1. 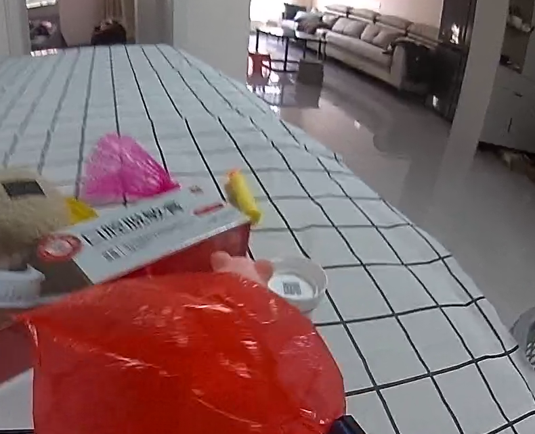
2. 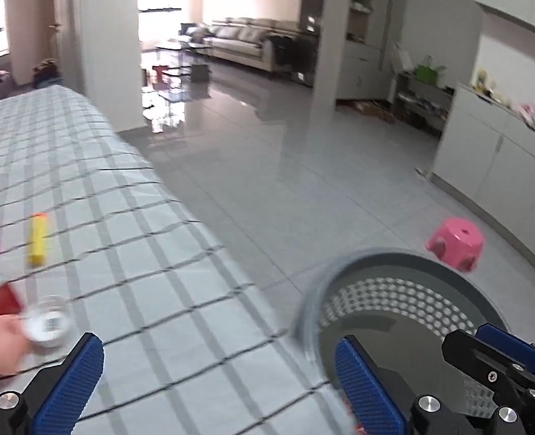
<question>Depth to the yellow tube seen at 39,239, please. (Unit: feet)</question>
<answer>~0.8 ft</answer>
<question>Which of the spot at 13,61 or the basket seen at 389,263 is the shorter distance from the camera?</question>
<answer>The basket seen at 389,263</answer>
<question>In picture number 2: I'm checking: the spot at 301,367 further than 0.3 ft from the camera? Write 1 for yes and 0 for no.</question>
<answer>1</answer>
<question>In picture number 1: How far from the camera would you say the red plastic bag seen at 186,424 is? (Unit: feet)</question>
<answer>~0.3 ft</answer>
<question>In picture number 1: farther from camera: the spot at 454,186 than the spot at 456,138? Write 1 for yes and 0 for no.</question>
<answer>0</answer>
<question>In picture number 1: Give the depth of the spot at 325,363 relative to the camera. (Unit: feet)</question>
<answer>~0.4 ft</answer>
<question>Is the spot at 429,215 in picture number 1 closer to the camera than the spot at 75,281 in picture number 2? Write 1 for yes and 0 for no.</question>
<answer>0</answer>
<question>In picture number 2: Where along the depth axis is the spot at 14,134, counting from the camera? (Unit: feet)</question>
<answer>~1.5 ft</answer>
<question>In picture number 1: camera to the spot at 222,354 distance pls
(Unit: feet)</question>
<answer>~0.3 ft</answer>
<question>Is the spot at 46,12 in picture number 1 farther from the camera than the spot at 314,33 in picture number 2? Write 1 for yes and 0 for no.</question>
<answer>1</answer>
